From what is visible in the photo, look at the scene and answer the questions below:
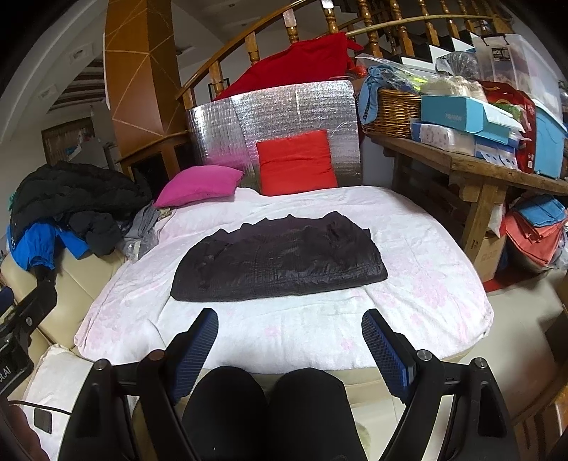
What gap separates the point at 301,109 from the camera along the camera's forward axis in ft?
3.334

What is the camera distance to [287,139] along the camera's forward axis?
1.103 m

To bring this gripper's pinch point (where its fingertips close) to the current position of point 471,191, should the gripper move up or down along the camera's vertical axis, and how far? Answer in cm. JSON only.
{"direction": "up", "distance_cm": 21.8}

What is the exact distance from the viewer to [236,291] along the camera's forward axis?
0.450 m

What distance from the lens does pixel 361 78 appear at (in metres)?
0.681

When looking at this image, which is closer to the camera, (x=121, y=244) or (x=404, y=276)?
(x=404, y=276)

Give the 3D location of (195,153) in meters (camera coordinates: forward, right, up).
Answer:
(1.165, -0.564, 0.591)

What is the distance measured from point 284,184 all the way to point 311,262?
695mm

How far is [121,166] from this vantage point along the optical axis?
3.185 ft

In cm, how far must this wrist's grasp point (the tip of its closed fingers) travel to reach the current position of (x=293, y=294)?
33.6

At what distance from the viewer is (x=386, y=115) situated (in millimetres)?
692

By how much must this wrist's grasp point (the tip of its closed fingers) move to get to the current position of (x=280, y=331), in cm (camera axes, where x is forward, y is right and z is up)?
(26.8, -1.4, -12.1)

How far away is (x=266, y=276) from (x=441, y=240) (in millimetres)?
509

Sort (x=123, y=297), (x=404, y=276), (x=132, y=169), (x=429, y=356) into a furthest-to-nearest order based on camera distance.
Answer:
(x=132, y=169) > (x=123, y=297) > (x=404, y=276) > (x=429, y=356)

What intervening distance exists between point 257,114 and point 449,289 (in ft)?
3.947

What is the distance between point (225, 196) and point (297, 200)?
0.314 metres

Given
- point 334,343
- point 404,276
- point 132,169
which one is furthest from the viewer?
point 132,169

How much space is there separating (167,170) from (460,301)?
4.508 feet

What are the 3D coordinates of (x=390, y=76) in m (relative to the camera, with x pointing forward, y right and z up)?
(0.550, 0.384, 0.644)

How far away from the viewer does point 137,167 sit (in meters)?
0.984

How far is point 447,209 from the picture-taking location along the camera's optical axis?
793mm

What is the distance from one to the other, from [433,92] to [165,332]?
3.635 feet

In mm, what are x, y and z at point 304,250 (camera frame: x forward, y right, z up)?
(479, 38, -3)

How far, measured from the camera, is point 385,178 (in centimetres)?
121.5

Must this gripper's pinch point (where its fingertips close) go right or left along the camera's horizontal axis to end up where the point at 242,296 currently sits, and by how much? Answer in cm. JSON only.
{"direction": "left", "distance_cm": 9.8}

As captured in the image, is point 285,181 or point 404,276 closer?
point 404,276

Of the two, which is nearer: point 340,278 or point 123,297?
point 340,278
